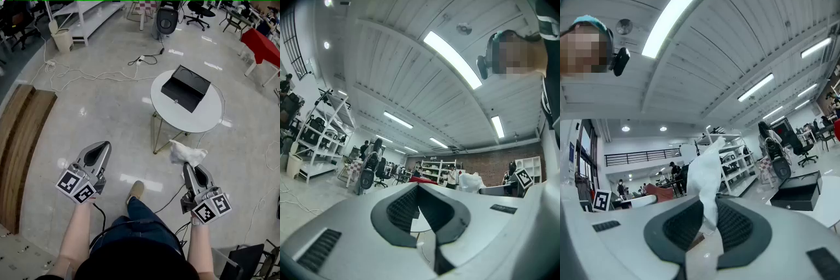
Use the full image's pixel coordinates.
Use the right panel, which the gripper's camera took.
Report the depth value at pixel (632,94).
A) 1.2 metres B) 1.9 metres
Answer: B
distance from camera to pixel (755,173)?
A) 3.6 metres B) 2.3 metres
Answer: A
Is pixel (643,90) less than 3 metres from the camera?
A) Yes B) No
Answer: A
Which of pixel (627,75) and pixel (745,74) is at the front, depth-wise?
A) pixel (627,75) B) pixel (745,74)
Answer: A
